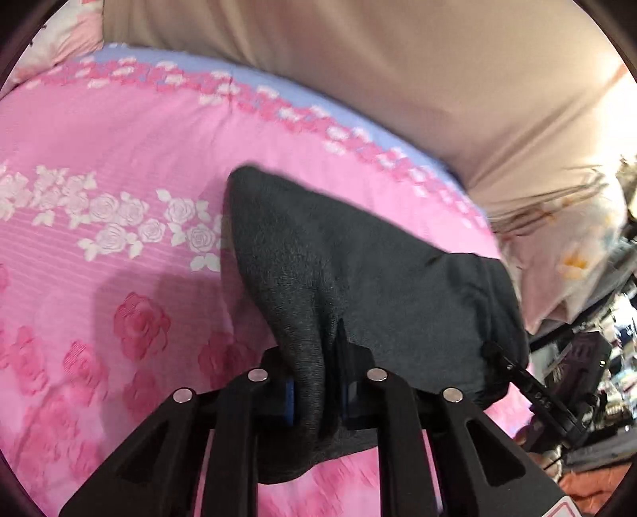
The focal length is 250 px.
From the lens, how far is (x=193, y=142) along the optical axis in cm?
20.1

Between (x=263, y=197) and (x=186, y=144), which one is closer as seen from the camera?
(x=263, y=197)

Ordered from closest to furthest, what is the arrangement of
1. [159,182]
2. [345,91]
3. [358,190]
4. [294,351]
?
[294,351] → [159,182] → [358,190] → [345,91]

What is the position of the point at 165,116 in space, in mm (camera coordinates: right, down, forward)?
(-170, -167, 196)

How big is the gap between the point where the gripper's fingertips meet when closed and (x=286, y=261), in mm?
41

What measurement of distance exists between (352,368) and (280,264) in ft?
0.228

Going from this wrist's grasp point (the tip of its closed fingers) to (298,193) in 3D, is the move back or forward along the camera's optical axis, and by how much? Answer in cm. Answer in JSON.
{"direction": "forward", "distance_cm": 7.0}

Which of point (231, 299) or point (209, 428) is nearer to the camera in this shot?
point (209, 428)

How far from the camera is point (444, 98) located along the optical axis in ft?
1.146

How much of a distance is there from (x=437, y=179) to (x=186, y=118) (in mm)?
535

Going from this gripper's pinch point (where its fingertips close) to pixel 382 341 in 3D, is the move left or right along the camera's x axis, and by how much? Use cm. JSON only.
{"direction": "right", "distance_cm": 5.0}

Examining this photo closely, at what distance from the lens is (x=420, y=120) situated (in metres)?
0.432

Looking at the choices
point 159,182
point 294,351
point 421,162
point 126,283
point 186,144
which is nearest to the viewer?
point 294,351

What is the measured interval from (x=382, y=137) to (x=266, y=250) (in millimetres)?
449

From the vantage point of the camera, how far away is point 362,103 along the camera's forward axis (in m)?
0.420

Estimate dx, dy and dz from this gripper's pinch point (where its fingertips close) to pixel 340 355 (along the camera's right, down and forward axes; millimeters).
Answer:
(9, -1, -41)

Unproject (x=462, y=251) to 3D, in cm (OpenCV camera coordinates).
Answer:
(27.0, -2.8, 40.3)

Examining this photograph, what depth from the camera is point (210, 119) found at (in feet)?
0.755

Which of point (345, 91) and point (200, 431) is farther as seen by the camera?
point (345, 91)

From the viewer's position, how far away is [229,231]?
180mm

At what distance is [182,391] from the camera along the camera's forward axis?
0.215 ft

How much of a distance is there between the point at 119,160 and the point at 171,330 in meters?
0.159

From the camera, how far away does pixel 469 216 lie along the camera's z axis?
545mm

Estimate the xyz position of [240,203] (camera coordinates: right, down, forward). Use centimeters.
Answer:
(-5.5, -4.5, 16.5)

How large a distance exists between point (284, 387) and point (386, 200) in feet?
1.012

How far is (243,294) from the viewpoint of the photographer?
163 mm

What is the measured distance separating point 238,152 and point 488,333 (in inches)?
13.64
